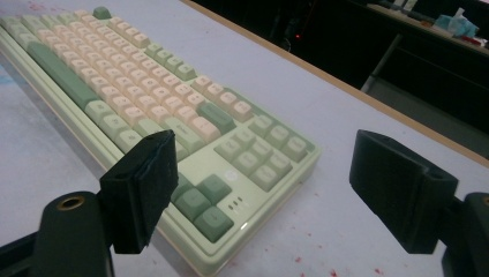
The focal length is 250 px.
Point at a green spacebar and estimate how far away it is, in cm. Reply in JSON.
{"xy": [67, 79], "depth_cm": 22.9}
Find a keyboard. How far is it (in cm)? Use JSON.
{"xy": [122, 90], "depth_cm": 23.9}
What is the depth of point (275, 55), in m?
0.487
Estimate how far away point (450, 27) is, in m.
1.105
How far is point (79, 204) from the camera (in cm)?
6.3
